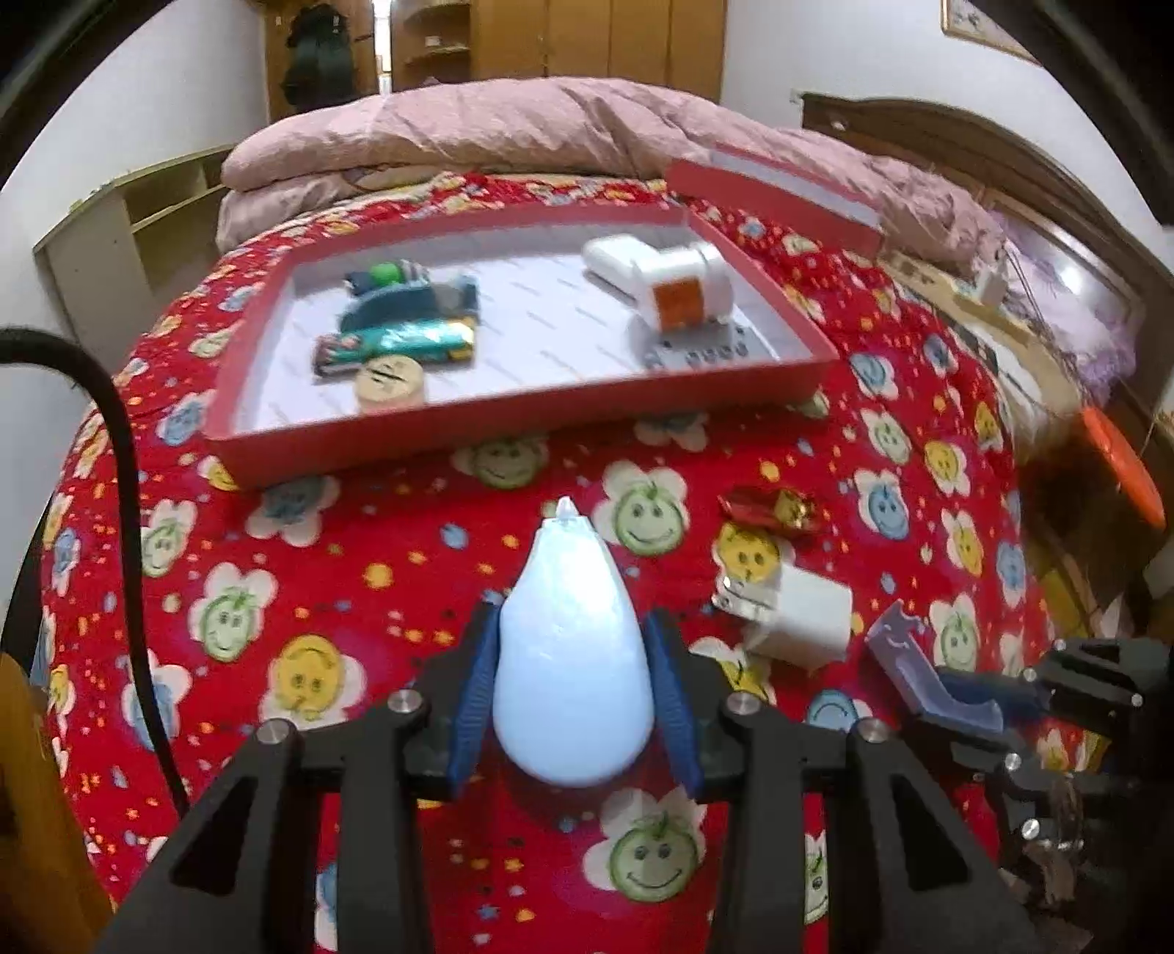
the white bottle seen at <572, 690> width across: 0.04 meters.
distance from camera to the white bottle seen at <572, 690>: 0.10 meters.
